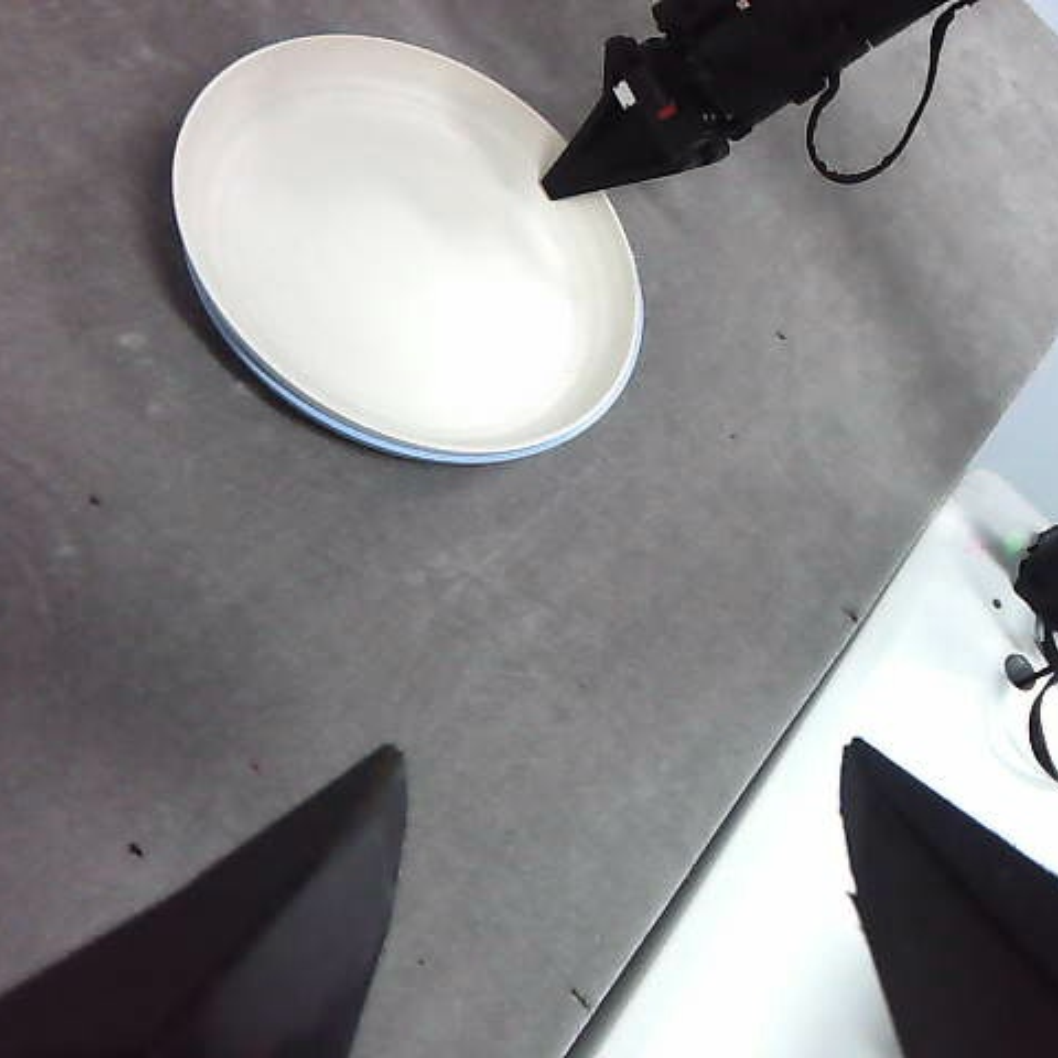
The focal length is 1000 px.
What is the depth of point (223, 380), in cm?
39.6
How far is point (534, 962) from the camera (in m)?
0.357
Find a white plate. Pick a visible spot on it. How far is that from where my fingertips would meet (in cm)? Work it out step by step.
Where the fingertips would meet: pixel (635, 770), depth ~ 12.3 cm
White plate: pixel (393, 245), depth ~ 45.3 cm
Forward = object depth - fingertip depth = 45.3 - 12.3 = 33.0 cm
Right of the fingertips ~ -10.6 cm
Down from the fingertips ~ -15.8 cm
Straight-line distance = sqrt(forward**2 + right**2 + down**2) = sqrt(33.0**2 + (-10.6)**2 + (-15.8)**2) = 38.1 cm
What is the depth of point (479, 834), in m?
0.367
